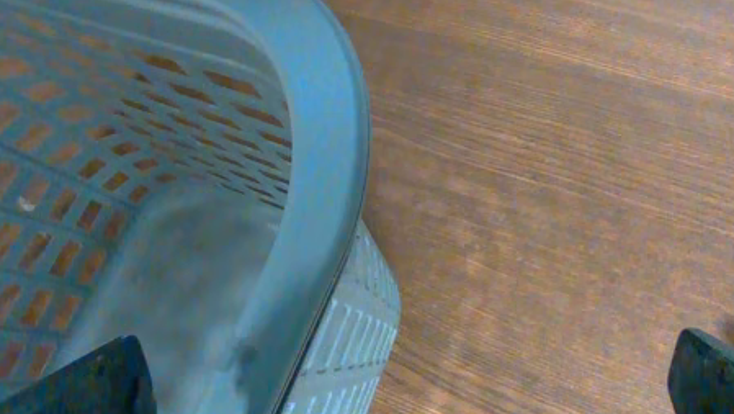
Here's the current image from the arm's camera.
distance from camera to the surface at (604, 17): 41.6 centimetres
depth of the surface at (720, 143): 36.1 centimetres
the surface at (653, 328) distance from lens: 34.3 centimetres
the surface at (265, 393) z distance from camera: 10.8 centimetres
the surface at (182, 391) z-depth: 39.1 centimetres
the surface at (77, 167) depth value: 36.9 centimetres
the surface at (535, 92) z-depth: 41.6 centimetres
